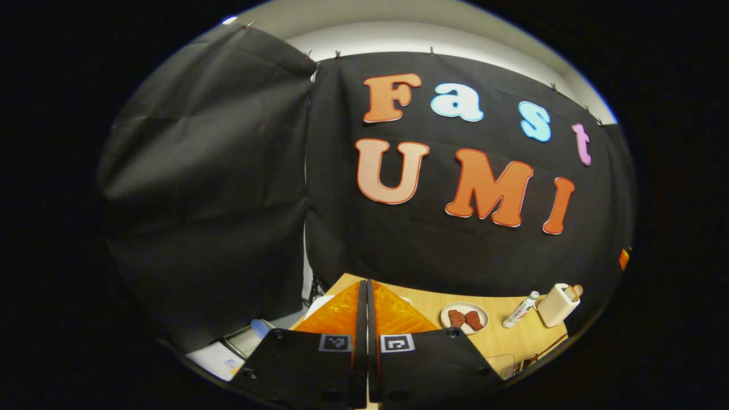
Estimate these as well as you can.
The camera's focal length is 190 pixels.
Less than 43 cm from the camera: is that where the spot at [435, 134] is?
no

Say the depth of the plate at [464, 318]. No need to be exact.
around 45 cm

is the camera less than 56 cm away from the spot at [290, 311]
no

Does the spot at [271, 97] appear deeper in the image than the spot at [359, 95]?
no

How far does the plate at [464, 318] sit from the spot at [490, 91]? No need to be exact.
around 107 cm

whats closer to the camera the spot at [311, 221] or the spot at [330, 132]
the spot at [330, 132]

